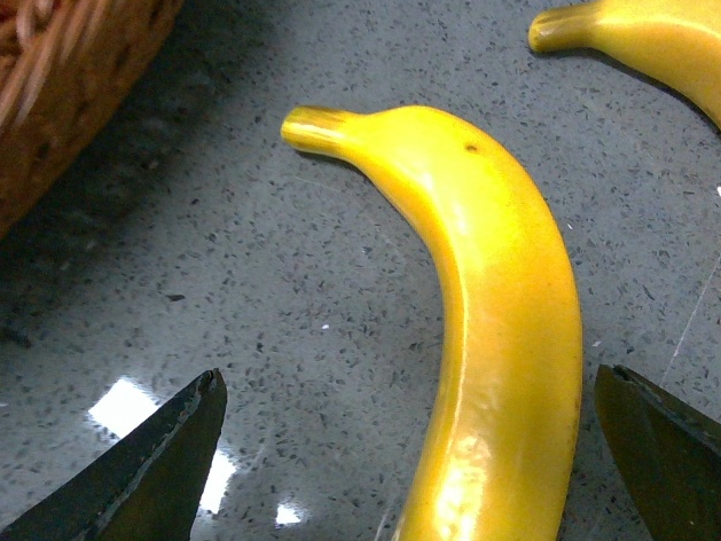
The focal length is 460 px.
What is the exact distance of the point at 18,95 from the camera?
11.1cm

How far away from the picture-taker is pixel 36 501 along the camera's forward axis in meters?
0.14

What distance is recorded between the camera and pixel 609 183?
176mm

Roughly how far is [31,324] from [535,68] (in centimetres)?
21.8

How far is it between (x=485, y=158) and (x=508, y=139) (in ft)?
0.17

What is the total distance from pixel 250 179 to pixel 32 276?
0.08 meters

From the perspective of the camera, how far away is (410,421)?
0.15 meters

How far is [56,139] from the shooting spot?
0.14 metres

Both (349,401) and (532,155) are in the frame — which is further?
(532,155)

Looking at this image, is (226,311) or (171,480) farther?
(226,311)

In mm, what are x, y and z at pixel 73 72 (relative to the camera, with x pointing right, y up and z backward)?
(-79, 55, -126)

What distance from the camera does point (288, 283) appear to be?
0.16m

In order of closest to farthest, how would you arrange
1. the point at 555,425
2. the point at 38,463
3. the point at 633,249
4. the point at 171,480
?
the point at 171,480
the point at 555,425
the point at 38,463
the point at 633,249

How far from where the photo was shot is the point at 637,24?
0.580ft

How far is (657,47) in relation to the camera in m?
0.18

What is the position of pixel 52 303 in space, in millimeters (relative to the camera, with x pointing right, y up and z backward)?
(-107, -11, -156)

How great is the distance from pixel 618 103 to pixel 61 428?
239mm

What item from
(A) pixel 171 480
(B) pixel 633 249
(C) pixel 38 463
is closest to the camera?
(A) pixel 171 480

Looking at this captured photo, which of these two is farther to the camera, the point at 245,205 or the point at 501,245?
the point at 245,205

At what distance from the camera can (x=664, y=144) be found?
7.18 inches

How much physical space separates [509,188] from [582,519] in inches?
4.05

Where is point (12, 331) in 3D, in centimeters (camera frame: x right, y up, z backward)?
(-11.8, -2.1, -15.2)

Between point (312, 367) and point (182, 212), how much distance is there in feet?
0.25
